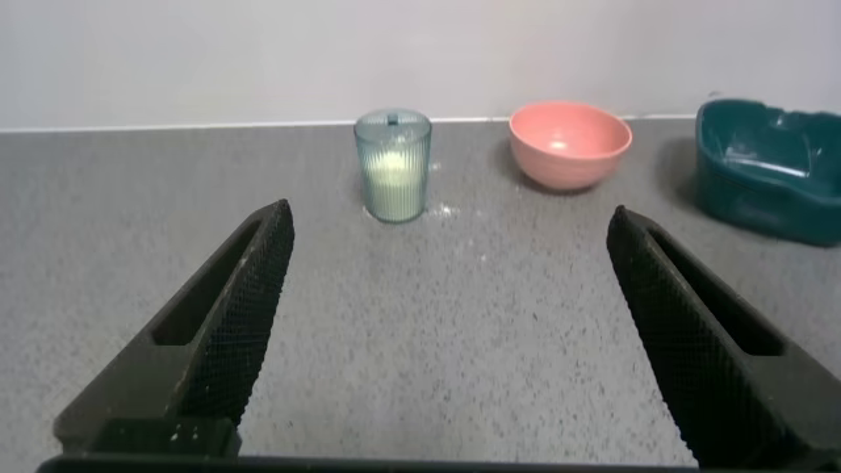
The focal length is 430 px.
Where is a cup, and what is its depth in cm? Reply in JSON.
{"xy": [393, 166], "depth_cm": 45.0}
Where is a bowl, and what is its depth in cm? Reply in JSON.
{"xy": [570, 145], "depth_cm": 57.4}
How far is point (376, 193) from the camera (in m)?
0.480
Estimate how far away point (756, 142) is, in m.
0.563
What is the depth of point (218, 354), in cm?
7.7
